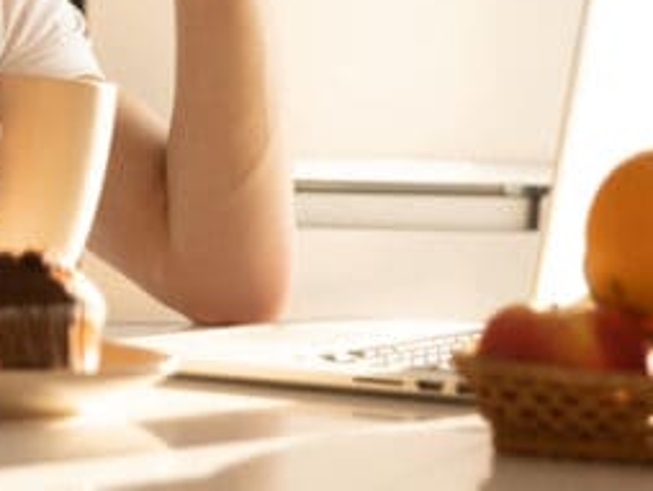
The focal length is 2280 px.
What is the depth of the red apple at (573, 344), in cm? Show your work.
Opposite edges: (482, 329), (650, 342)
Physical size ≈ 6.8 cm
Apparent size = sqrt((650 - 482)^2 + (342 - 329)^2) = 169 px
Distance from the camera = focal length * physical size / apparent size = 2280 * 6.8 / 169 = 91.7 cm
